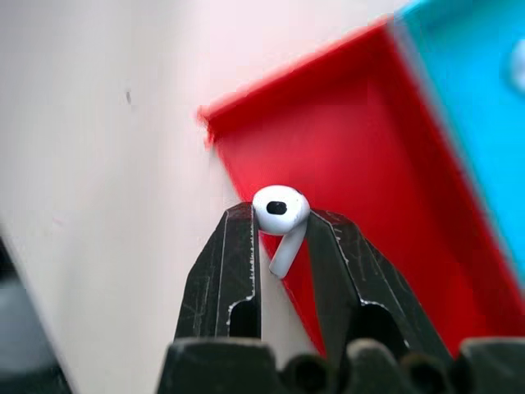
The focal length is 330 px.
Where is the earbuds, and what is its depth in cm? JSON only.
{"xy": [279, 211], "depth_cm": 9.9}
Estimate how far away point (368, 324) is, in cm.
6.2
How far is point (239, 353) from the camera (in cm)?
5.0
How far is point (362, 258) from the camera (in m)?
0.071
